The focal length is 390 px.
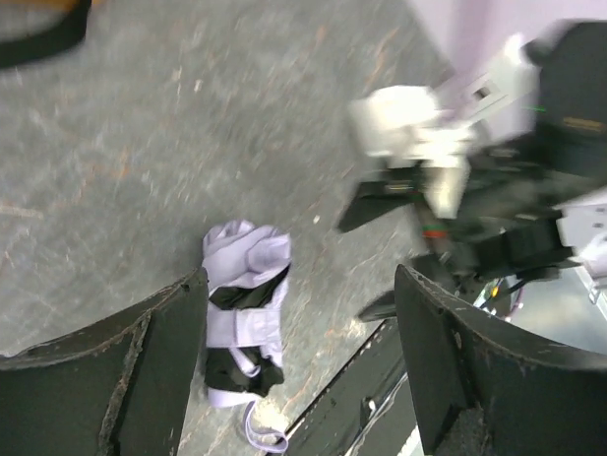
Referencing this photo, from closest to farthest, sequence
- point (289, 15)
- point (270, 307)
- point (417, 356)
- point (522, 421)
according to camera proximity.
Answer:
point (522, 421)
point (417, 356)
point (270, 307)
point (289, 15)

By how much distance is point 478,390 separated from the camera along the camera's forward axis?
0.254 ft

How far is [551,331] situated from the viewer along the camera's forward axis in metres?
0.652

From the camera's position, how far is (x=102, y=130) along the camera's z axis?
1.193 ft

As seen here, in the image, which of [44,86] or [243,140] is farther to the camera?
[243,140]

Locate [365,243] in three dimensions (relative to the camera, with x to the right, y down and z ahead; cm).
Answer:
(7.9, 2.0, 49.4)

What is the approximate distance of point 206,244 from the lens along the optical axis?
0.346m

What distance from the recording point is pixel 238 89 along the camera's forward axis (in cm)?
45.8

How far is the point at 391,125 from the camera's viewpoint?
19.3 cm

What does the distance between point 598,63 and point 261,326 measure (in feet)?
0.912

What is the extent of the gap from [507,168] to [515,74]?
1.211ft

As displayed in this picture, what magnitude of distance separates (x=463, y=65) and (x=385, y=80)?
22.8 centimetres

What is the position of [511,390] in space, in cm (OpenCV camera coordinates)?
(3.5, 2.8, 6.5)

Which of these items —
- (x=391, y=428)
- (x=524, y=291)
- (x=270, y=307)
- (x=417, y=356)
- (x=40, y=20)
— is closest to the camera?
(x=417, y=356)

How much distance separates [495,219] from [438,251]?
0.182ft

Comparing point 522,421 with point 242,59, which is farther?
point 242,59

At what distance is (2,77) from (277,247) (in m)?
0.282

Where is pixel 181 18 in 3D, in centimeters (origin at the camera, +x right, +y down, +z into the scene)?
(-14.2, -24.3, 44.3)

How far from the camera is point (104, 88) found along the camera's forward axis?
37.6 cm

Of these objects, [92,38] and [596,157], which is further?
[92,38]

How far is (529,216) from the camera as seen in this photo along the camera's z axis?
0.241 metres

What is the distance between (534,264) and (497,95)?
249 millimetres

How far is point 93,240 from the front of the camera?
0.335 meters
